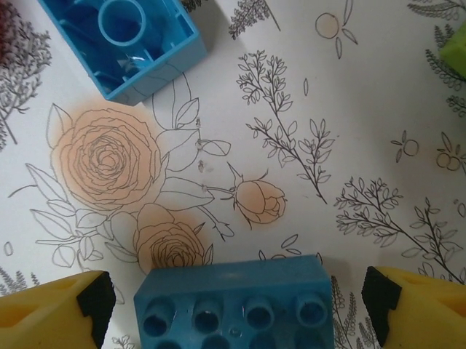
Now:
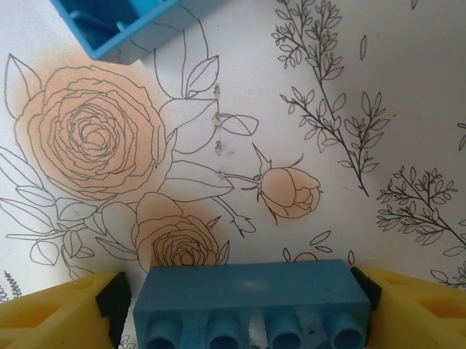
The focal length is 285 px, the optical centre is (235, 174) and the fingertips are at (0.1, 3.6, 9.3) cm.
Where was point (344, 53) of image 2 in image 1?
[291, 91]
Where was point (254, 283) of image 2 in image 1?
[234, 274]
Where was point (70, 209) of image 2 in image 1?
[86, 218]
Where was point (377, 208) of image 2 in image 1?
[335, 213]
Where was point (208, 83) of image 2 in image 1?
[191, 118]
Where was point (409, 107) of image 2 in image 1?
[349, 130]
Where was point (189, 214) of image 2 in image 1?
[179, 221]
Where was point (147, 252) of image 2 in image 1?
[145, 255]
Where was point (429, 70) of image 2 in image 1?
[360, 101]
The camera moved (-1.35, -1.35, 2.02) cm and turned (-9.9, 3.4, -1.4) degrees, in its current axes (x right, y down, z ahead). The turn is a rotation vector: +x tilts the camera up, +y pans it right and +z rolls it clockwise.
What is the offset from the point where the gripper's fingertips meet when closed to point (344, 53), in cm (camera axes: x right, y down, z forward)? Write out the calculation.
Same point in image 1: (291, 91)
Lens distortion: small
With the camera's turn undone = (291, 91) rotated by (9.9, -3.4, 1.4) degrees = (280, 37)
Disparity in x = 280 - 344 = -64 px
Pixels from centre = 280 - 235 = 45 px
Depth = (focal length * move right - pixels from centre * move ahead) / disparity = (285 * (-1.35) - 45 * 2.02) / (-64) = (-384.75 - 90.9) / (-64) = -475.65 / (-64) = 7.4 cm
Right of the camera = (x - centre x) * depth / focal length = (344 - 235) * 7.4 / 285 = 2.8 cm
Down from the camera = (y - centre y) * depth / focal length = (53 - 174) * 7.4 / 285 = -3.1 cm
Offset = (right, down, depth) - fingertips = (2.8, -3.1, 7.4) - (0.1, 3.6, 9.3) = (2.7, -6.7, -1.9) cm
Between the fingers? no
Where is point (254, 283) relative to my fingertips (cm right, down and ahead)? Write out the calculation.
Same point in image 1: (234, 274)
Lens distortion: small
With the camera's turn undone = (234, 274) rotated by (9.9, -3.4, 1.4) degrees = (216, 221)
Disparity in y = 221 - 283 = -62 px
Pixels from centre = 221 - 174 = 47 px
Depth = (focal length * move down - pixels from centre * move ahead) / disparity = (285 * (-1.35) - 47 * 2.02) / (-62) = (-384.75 - 94.94) / (-62) = -479.69 / (-62) = 7.7 cm
Right of the camera = (x - centre x) * depth / focal length = (254 - 235) * 7.7 / 285 = 0.5 cm
Down from the camera = (y - centre y) * depth / focal length = (283 - 174) * 7.7 / 285 = 2.9 cm
Offset = (right, down, depth) - fingertips = (0.5, 2.9, 7.7) - (0.1, 3.6, 9.3) = (0.4, -0.7, -1.6) cm
Between the fingers? maybe
